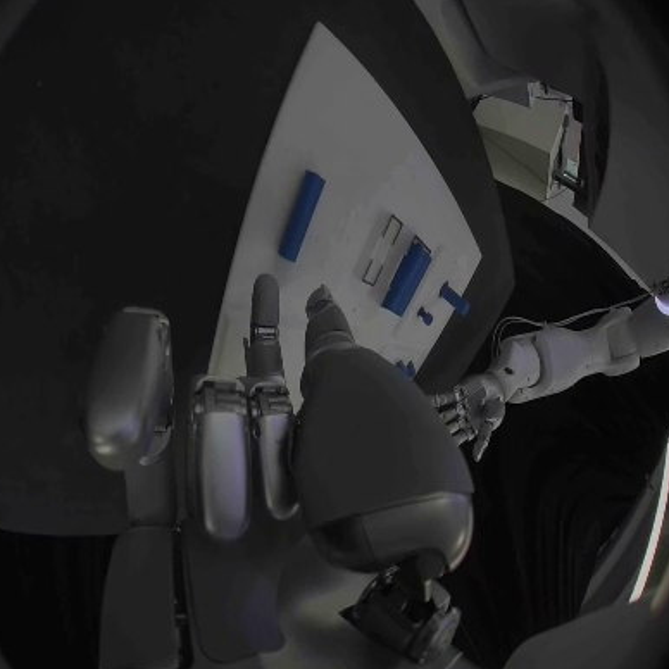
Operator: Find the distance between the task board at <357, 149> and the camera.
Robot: The depth is 16.2 cm.
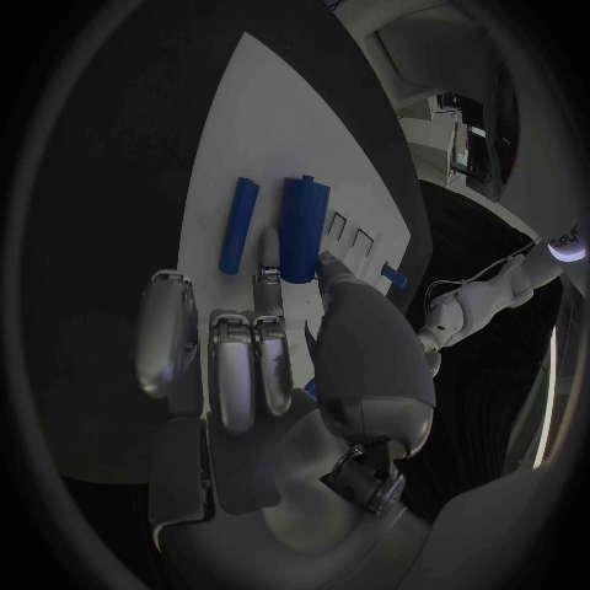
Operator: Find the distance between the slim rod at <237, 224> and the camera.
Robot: The depth is 9.5 cm.
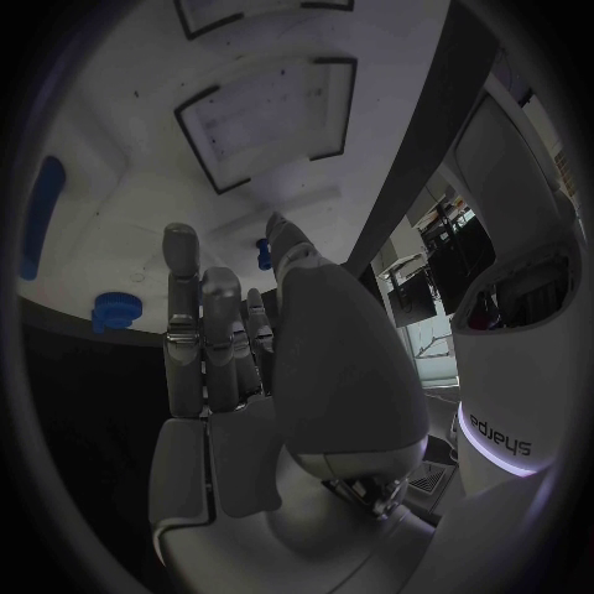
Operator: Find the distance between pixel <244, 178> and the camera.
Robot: The depth is 7.1 cm.
